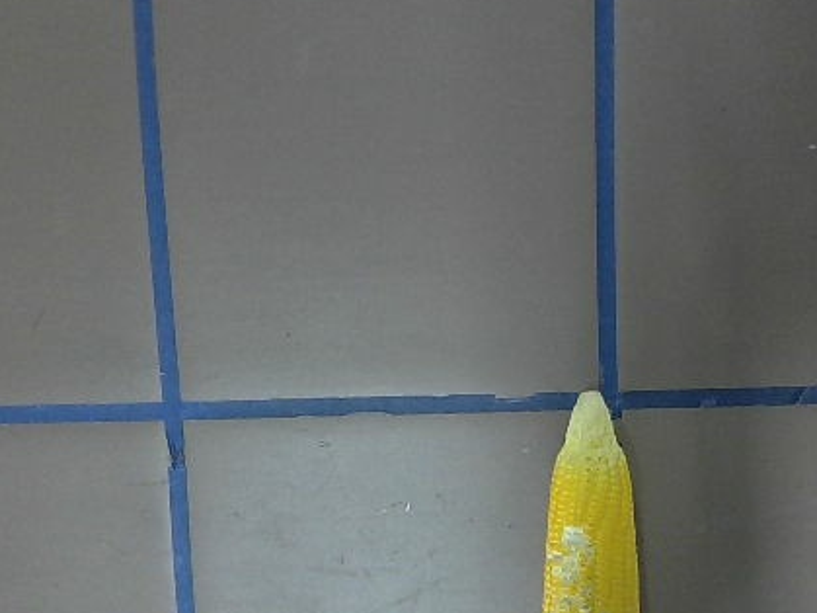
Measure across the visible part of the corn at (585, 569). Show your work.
Physical size ~ 4.9 cm
Opposite edges: (544, 569), (636, 569)
Size in the image = 636 - 544 = 92 px
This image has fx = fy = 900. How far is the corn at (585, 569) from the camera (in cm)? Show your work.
Distance from the camera = focal length * physical size / size in the image = 900 * 4.9 / 92 = 47.9 cm
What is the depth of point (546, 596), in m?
0.48
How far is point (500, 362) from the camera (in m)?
0.49
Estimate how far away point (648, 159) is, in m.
0.47
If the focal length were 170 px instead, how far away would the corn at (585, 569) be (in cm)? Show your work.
Distance from the camera = focal length * physical size / size in the image = 170 * 4.9 / 92 = 9.1 cm
